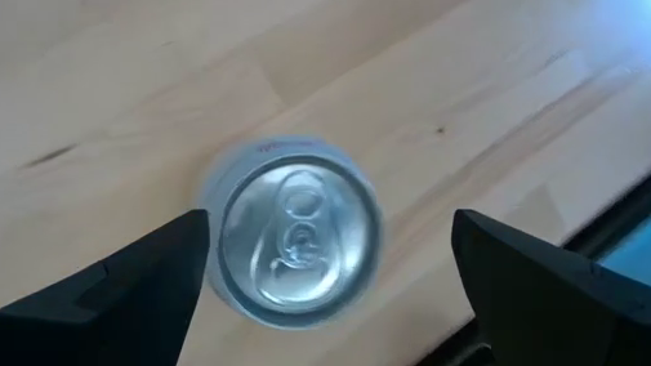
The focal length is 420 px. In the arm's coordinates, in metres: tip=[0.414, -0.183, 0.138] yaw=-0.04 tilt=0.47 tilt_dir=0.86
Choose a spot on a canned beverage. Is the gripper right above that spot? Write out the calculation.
Canned beverage: pixel (286, 195)
Where the gripper would land: (301, 216)
Error right in the picture ≈ -0.004 m
Error up in the picture ≈ 0.007 m
Picture right, in the arm's axes = (cos(yaw), sin(yaw)) = (cos(-0.04), sin(-0.04)) = (0.999, -0.040)
Picture up, in the arm's axes = (-sin(yaw), cos(yaw)) = (0.040, 0.999)
Move = error right · picture right + error up · picture up = -0.004 · (0.999, -0.040) + 0.007 · (0.040, 0.999) = (-0.004, 0.007) m
Target = tip + move = (0.414, -0.183) + (-0.004, 0.007) = (0.410, -0.176) m
Distance to move = √((-0.004)² + 0.007²) = 0.008 m
Lined up (within 0.02 m)? 0.008 < 0.02, so yes
